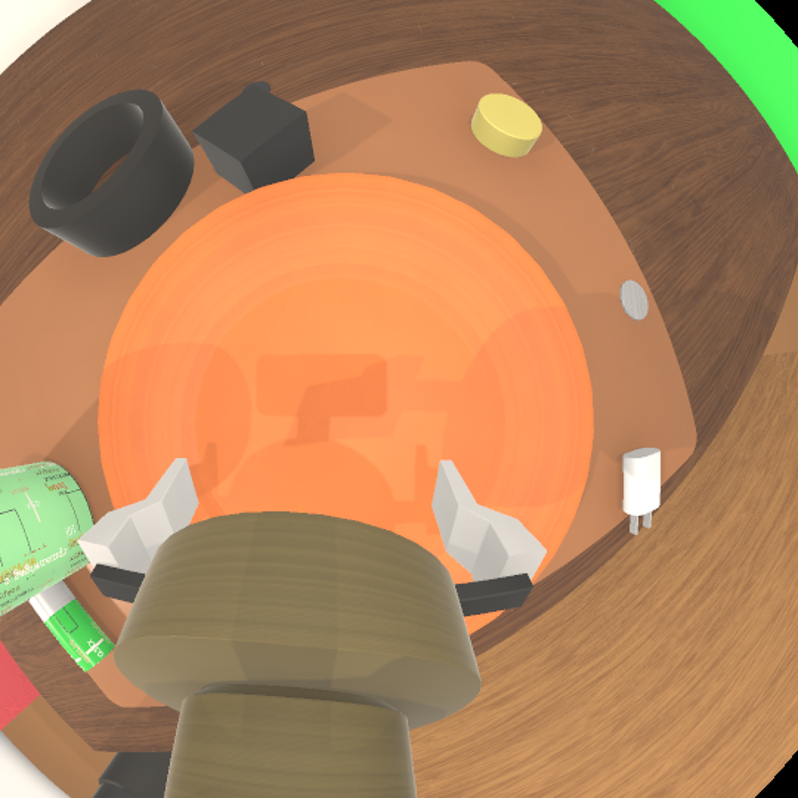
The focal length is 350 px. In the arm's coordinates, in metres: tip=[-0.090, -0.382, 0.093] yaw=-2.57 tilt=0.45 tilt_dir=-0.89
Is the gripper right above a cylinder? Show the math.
Cylinder: pixel (506, 124)
Where the gripper would land: (320, 469)
Gap right in the picture ≈ 0.105 m
Gap up in the picture ≈ 0.193 m
Picture right, in the arm's axes = (cos(yaw), sin(yaw)) = (cos(-2.57), sin(-2.57)) = (-0.841, -0.541)
Picture up, in the arm's axes = (-sin(yaw), cos(yaw)) = (0.541, -0.841)
Move = gap right * picture right + gap up * picture up = 0.105 * (-0.841, -0.541) + 0.193 * (0.541, -0.841) = (0.016, -0.219) m
New position = tip + move = (-0.090, -0.382) + (0.016, -0.219) = (-0.074, -0.601) m
Distance to move = sqrt(0.016^2 + (-0.219)^2) = 0.220 m
Lined up (within 0.02 m)? 0.220 >= 0.02, so no
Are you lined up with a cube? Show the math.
Cube: pixel (257, 141)
Where the gripper would land: (320, 469)
Gap right in the picture ≈ -0.028 m
Gap up in the picture ≈ 0.151 m
Picture right, in the arm's axes = (cos(yaw), sin(yaw)) = (cos(-2.57), sin(-2.57)) = (-0.841, -0.541)
Picture up, in the arm's axes = (-sin(yaw), cos(yaw)) = (0.541, -0.841)
Move = gap right * picture right + gap up * picture up = -0.028 * (-0.841, -0.541) + 0.151 * (0.541, -0.841) = (0.105, -0.112) m
New position = tip + move = (-0.090, -0.382) + (0.105, -0.112) = (0.015, -0.494) m
Distance to move = sqrt(0.105^2 + (-0.112)^2) = 0.154 m
Lined up (within 0.02 m)? 0.154 >= 0.02, so no
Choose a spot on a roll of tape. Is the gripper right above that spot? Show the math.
Roll of tape: pixel (127, 191)
Where the gripper would land: (320, 469)
Gap right in the picture ≈ -0.096 m
Gap up in the picture ≈ 0.137 m
Picture right, in the arm's axes = (cos(yaw), sin(yaw)) = (cos(-2.57), sin(-2.57)) = (-0.841, -0.541)
Picture up, in the arm's axes = (-sin(yaw), cos(yaw)) = (0.541, -0.841)
Move = gap right * picture right + gap up * picture up = -0.096 * (-0.841, -0.541) + 0.137 * (0.541, -0.841) = (0.155, -0.063) m
New position = tip + move = (-0.090, -0.382) + (0.155, -0.063) = (0.065, -0.445) m
Distance to move = sqrt(0.155^2 + (-0.063)^2) = 0.167 m
Lined up (within 0.02 m)? 0.167 >= 0.02, so no
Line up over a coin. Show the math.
Coin: pixel (633, 300)
Where the gripper would land: (320, 469)
Gap right in the picture ≈ 0.189 m
Gap up in the picture ≈ 0.095 m
Picture right, in the arm's axes = (cos(yaw), sin(yaw)) = (cos(-2.57), sin(-2.57)) = (-0.841, -0.541)
Picture up, in the arm's axes = (-sin(yaw), cos(yaw)) = (0.541, -0.841)
Move = gap right * picture right + gap up * picture up = 0.189 * (-0.841, -0.541) + 0.095 * (0.541, -0.841) = (-0.108, -0.182) m
New position = tip + move = (-0.090, -0.382) + (-0.108, -0.182) = (-0.198, -0.564) m
Distance to move = sqrt((-0.108)^2 + (-0.182)^2) = 0.212 m
Lined up before the move (within 0.02 m)? 0.212 >= 0.02, so no
